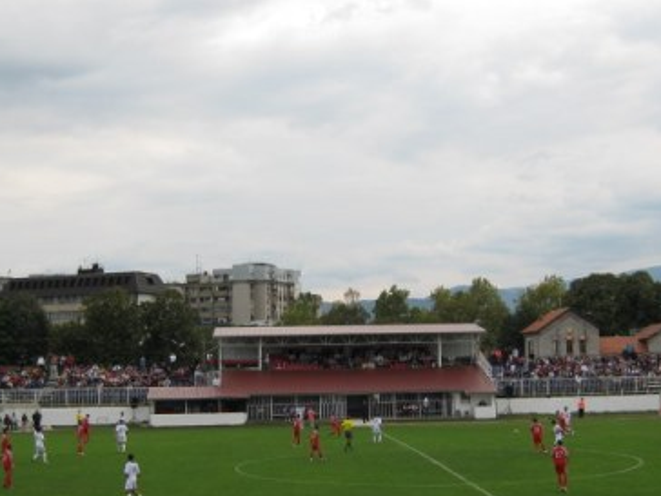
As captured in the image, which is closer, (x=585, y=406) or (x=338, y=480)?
(x=338, y=480)

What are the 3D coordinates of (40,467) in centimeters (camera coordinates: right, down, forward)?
(-1179, 897, 4256)

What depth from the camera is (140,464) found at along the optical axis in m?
43.6

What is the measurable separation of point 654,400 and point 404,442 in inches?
1193

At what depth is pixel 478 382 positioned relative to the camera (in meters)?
76.1

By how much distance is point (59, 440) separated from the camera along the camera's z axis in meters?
59.3

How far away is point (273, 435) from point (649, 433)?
69.2 feet

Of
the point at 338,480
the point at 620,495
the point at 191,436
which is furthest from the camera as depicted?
the point at 191,436

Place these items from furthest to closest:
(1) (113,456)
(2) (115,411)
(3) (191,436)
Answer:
1. (2) (115,411)
2. (3) (191,436)
3. (1) (113,456)

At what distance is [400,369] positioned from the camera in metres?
78.4

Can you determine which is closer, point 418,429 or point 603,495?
point 603,495

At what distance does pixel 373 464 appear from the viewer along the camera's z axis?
41612mm

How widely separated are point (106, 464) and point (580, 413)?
36665 millimetres

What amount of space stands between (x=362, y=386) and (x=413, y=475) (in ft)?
126

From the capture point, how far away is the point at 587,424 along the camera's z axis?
6261cm

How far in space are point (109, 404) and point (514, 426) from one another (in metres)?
29.9

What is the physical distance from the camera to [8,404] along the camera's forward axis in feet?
241

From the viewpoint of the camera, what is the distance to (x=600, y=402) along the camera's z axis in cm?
7495

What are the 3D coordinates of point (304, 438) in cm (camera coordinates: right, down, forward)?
(-142, 1028, 5578)

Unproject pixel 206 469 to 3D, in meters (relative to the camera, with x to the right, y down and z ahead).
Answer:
(-4.89, 8.72, 40.80)

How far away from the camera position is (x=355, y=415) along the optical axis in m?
75.5

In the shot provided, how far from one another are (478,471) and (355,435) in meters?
22.1
